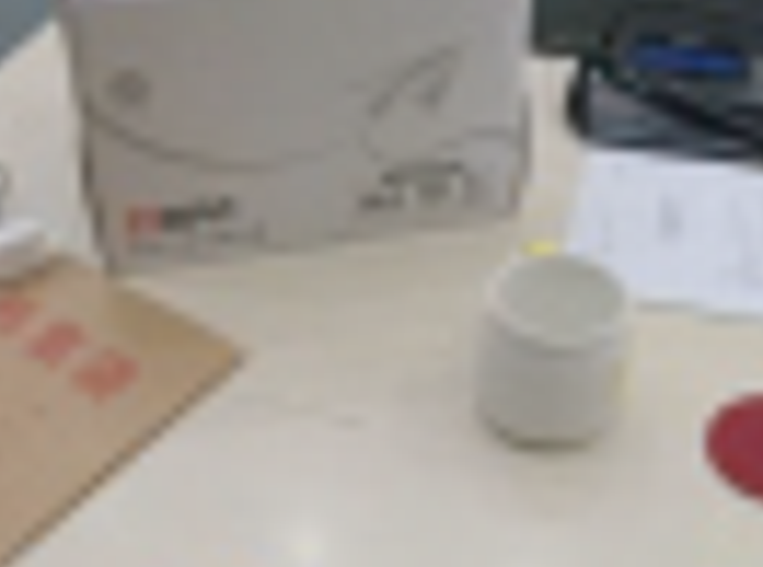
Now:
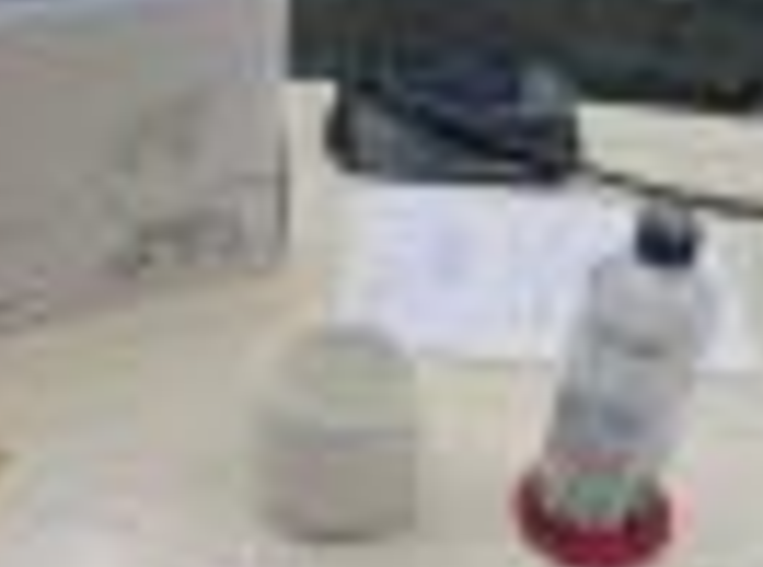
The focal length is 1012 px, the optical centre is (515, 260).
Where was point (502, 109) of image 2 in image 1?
[728, 91]
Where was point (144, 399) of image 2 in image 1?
[381, 319]
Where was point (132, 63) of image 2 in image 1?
[391, 21]
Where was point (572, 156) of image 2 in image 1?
out of view
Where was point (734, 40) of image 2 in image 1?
out of view
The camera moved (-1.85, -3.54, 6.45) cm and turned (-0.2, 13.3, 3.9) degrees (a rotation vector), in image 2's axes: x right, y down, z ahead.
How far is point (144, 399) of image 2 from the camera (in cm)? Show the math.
Same point in image 1: (381, 319)
Lens distortion: too large to triangulate
Depth ≈ 58.2 cm
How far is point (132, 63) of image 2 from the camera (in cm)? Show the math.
Same point in image 1: (391, 21)
Lens distortion: too large to triangulate
Depth ≈ 54.8 cm
